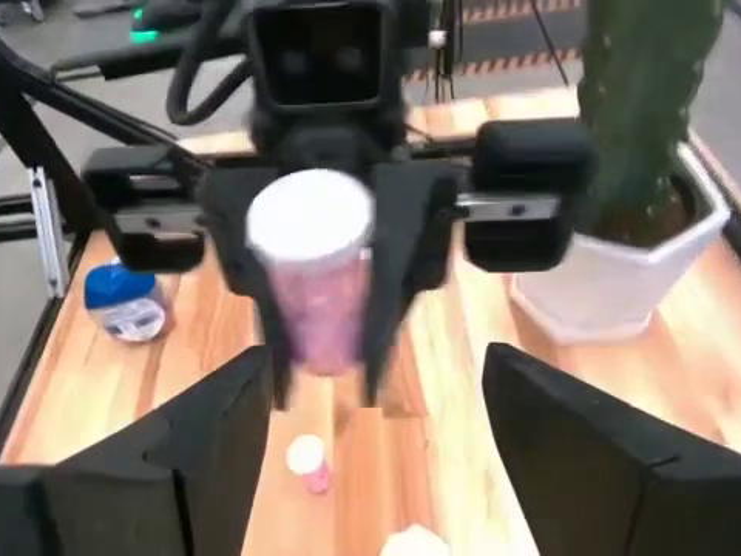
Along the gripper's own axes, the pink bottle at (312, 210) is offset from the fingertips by 15 mm to the left, 30 mm up and 19 mm forward.
